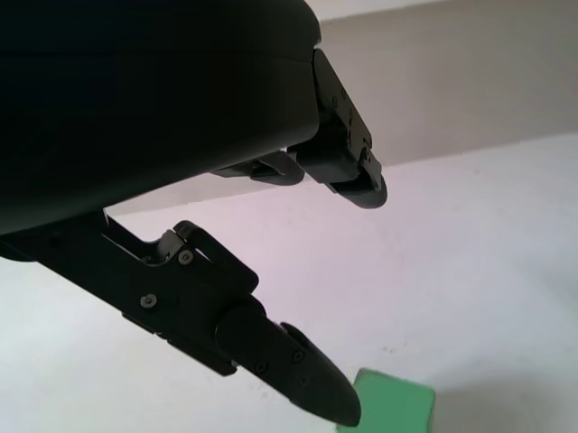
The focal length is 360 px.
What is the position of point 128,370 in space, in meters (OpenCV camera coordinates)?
(-0.142, 0.139, 0.311)

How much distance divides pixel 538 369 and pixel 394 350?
0.09 m

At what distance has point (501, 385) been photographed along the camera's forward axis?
23.1 centimetres

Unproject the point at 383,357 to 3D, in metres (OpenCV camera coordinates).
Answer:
(0.072, 0.111, 0.270)

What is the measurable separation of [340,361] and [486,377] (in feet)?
0.33

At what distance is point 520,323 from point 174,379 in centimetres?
27.7

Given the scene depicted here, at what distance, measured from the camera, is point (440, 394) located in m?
0.24

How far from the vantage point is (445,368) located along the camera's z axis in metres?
0.25

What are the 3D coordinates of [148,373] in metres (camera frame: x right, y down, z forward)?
(-0.122, 0.139, 0.306)

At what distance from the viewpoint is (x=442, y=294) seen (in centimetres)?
30.0

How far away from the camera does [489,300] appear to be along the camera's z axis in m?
0.28

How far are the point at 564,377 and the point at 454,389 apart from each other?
68mm

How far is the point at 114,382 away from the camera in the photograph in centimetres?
30.6

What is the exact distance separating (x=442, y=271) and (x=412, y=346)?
82mm

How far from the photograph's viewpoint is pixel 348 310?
1.009 ft

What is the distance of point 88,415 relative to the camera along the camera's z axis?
0.946 ft

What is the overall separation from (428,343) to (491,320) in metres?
0.05

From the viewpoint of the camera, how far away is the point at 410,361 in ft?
0.86
